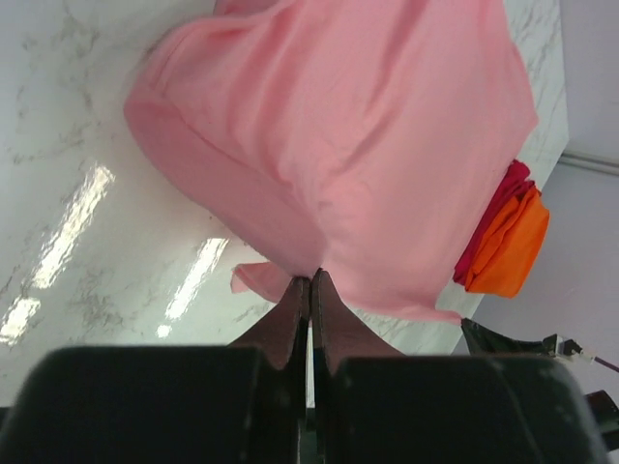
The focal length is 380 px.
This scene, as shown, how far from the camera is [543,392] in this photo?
0.102 feet

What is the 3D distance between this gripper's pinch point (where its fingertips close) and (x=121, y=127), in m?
0.163

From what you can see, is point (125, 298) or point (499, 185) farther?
point (499, 185)

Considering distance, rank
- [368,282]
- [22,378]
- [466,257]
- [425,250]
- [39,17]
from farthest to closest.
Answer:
1. [466,257]
2. [425,250]
3. [368,282]
4. [22,378]
5. [39,17]

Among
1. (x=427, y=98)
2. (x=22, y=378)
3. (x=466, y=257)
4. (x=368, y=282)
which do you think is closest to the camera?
(x=22, y=378)

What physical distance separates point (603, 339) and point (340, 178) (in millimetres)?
729

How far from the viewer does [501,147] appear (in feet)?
1.967

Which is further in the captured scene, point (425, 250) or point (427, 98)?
point (425, 250)

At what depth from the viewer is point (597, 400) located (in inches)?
20.08

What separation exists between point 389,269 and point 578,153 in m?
0.689

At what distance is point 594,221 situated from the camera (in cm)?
84.3

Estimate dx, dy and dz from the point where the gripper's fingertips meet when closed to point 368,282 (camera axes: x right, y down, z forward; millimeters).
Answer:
(69, 44, 333)

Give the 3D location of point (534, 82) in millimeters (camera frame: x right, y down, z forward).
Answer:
(360, -248, 616)

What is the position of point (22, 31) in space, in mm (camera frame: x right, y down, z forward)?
(-143, -99, 184)

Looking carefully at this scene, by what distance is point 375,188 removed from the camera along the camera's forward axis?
0.424 meters

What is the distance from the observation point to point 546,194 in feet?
3.006

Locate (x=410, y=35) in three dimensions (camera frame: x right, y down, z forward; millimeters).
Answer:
(91, -189, 358)

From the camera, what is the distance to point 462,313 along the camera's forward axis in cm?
80.0

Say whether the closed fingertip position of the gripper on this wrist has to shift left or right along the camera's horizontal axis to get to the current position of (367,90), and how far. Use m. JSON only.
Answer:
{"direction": "right", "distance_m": 0.051}

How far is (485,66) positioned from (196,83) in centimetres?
39.4

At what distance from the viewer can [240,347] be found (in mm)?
35

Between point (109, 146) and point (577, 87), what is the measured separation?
81.6 cm

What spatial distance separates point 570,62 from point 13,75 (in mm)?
802

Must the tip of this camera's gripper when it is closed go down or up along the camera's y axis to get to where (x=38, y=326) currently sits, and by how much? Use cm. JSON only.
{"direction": "down", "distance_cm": 4.0}

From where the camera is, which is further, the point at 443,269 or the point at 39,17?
the point at 443,269

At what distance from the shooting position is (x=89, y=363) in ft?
0.107

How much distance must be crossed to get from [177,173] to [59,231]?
78 mm
